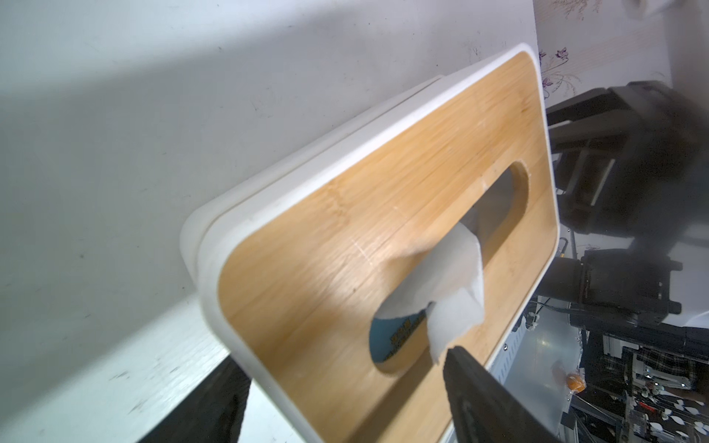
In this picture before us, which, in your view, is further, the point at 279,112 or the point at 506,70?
the point at 279,112

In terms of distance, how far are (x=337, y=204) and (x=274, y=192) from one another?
0.063ft

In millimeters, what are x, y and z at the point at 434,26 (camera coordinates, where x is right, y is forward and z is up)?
(85, 250, 182)

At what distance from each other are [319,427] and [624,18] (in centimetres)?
73.6

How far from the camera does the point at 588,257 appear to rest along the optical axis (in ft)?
1.21

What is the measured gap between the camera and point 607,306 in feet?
1.10

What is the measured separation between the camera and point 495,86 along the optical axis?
0.376 feet

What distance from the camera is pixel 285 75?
153mm

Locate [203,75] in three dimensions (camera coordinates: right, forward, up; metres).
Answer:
(-0.074, 0.126, 0.068)

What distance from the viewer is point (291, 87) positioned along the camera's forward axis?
156 millimetres

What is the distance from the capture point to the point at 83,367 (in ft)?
0.34

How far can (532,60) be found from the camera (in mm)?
126

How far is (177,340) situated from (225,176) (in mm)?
80

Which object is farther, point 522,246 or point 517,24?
point 517,24

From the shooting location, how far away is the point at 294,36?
15.6 centimetres

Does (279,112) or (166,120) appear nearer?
(166,120)
